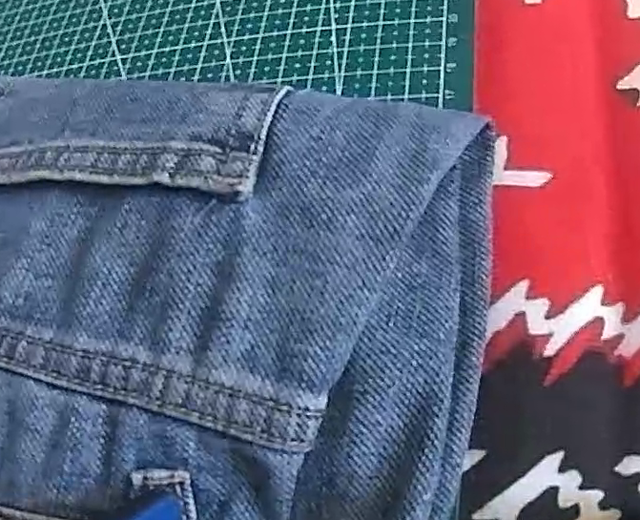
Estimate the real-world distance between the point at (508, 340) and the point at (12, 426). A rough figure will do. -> Close to 0.13 m.
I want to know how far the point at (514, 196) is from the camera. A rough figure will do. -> I'd estimate 0.18 m.
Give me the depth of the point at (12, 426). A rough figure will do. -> Depth: 0.17 m.
